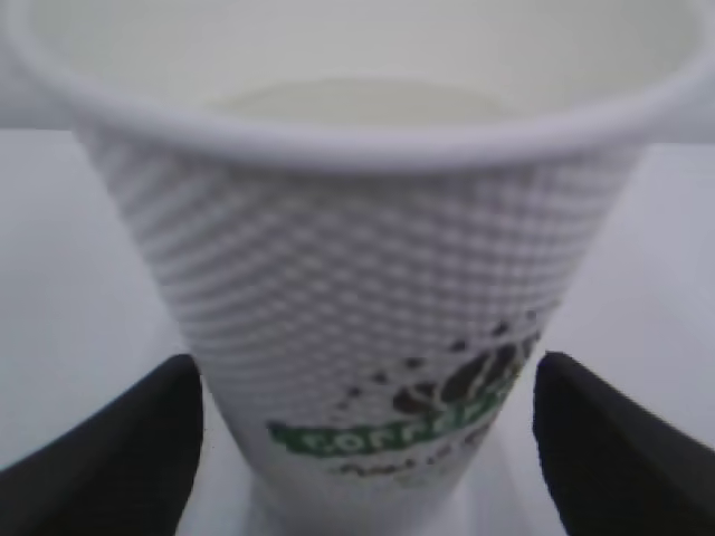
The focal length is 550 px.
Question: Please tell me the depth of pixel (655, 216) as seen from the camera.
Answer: Around 9.5 in.

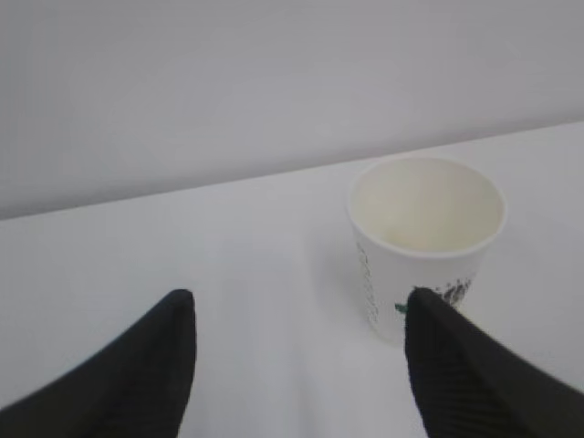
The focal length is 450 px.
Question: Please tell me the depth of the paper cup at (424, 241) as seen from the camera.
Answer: Around 12.6 in.

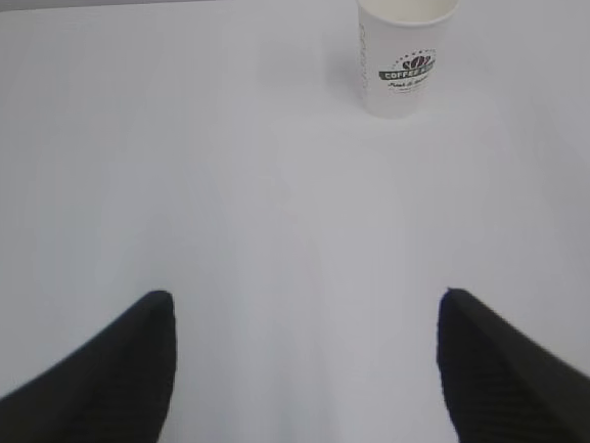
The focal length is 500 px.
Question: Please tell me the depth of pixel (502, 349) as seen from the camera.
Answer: Around 3.5 in.

